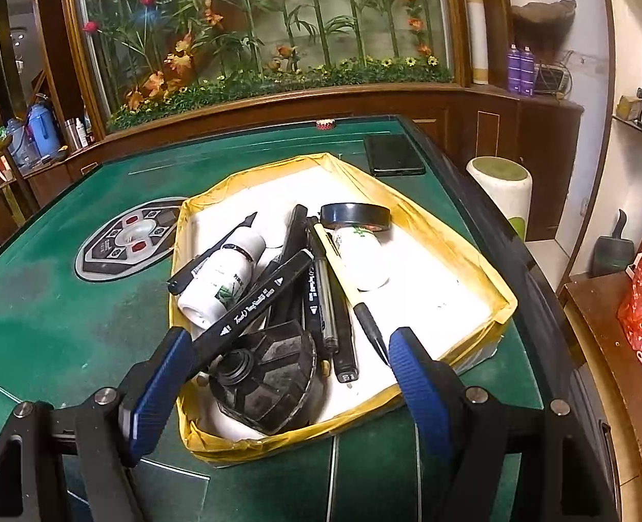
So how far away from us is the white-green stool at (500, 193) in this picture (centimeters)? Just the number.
93.6
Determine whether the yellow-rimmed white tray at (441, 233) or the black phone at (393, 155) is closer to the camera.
yellow-rimmed white tray
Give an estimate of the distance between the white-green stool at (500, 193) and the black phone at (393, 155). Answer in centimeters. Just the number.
71.5
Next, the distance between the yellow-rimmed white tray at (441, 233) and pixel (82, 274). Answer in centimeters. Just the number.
37.9
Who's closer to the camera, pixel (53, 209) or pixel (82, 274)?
pixel (82, 274)
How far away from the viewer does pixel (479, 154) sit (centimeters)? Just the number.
123.2
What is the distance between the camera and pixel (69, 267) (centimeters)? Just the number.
31.4
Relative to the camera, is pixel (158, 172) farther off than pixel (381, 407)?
Yes
